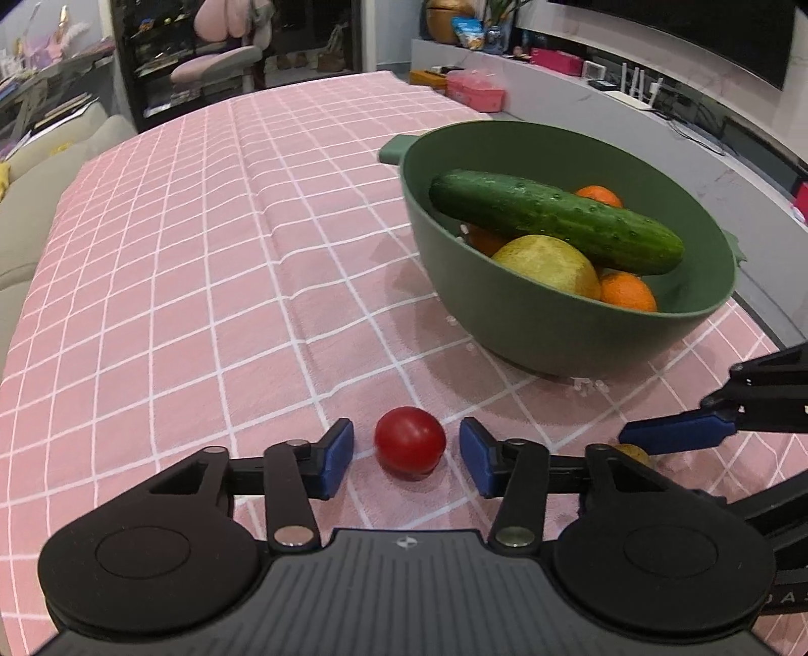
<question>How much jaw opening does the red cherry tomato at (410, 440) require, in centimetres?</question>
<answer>About 3.0 centimetres.</answer>
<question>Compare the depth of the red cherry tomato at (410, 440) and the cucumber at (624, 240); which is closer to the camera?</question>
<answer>The red cherry tomato.</answer>
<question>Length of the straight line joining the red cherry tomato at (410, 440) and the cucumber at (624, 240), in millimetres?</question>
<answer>About 155 millimetres.</answer>
